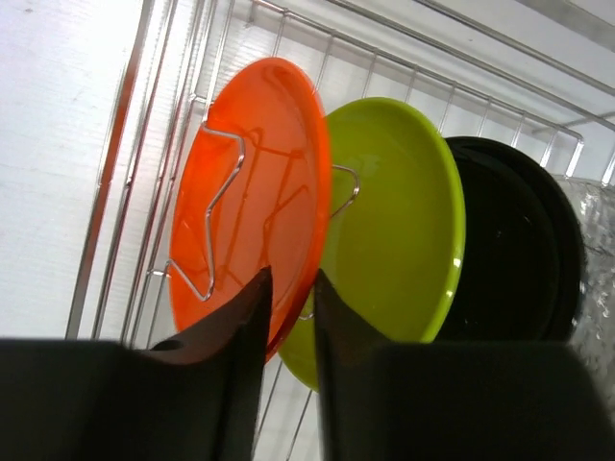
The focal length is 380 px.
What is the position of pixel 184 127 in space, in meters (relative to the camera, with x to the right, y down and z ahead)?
(-0.079, -0.070, 0.240)

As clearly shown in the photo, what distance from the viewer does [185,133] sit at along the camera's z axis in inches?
9.48

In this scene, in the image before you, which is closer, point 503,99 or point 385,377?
point 385,377

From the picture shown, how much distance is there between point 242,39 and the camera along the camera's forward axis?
0.770 ft

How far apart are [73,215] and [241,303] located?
188mm

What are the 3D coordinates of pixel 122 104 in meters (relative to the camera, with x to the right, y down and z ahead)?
(-0.114, -0.081, 0.229)

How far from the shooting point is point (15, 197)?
22.9 centimetres

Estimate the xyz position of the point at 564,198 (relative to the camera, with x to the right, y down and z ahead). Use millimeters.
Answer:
(115, -17, 167)

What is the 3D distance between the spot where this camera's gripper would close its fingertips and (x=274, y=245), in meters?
0.02

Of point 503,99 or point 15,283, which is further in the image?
point 503,99

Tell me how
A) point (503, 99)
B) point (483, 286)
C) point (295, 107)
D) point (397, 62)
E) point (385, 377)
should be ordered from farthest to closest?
point (503, 99)
point (397, 62)
point (483, 286)
point (295, 107)
point (385, 377)

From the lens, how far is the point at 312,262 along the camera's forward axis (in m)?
0.13

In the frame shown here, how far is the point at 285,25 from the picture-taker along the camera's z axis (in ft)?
0.78

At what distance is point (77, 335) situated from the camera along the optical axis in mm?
256

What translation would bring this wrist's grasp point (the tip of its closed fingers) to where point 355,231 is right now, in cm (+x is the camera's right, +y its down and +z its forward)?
(3.0, -1.9, 3.9)

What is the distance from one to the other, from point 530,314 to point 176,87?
23.5 centimetres

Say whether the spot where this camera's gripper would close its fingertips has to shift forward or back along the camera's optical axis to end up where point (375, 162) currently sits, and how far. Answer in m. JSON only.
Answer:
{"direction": "forward", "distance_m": 0.032}

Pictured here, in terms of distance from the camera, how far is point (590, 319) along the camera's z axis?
8.25 inches

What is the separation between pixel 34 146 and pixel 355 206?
0.20m

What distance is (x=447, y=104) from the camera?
271mm

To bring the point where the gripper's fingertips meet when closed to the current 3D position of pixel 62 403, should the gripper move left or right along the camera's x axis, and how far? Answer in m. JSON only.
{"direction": "left", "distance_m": 0.016}

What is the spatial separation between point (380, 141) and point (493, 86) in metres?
0.16

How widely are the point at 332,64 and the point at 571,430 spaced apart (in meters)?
0.26

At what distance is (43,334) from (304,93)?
0.784 ft

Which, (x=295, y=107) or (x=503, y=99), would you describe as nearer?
(x=295, y=107)

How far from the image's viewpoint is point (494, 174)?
19.1cm

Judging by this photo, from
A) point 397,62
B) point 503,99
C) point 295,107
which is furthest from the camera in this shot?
point 503,99
